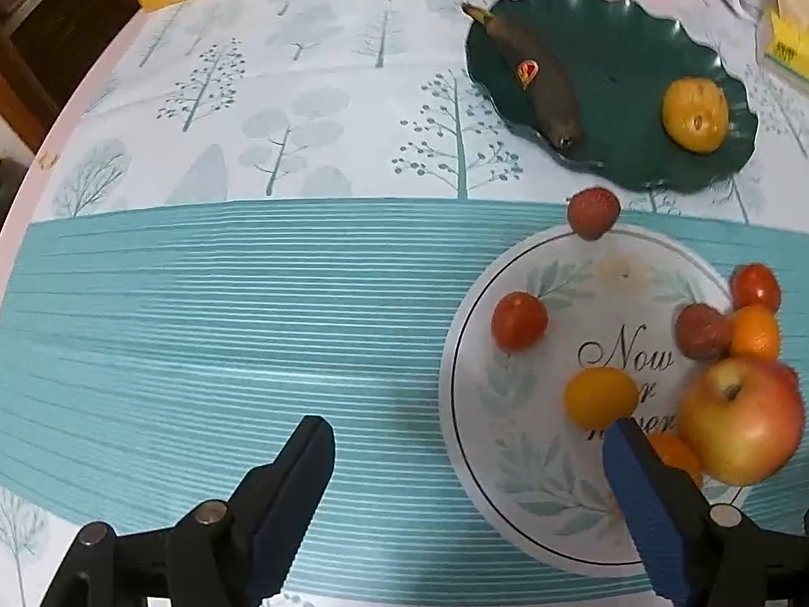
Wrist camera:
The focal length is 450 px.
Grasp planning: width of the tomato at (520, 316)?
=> 30 mm
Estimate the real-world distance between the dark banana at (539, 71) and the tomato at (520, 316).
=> 176 mm
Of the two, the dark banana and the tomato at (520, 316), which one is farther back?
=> the dark banana
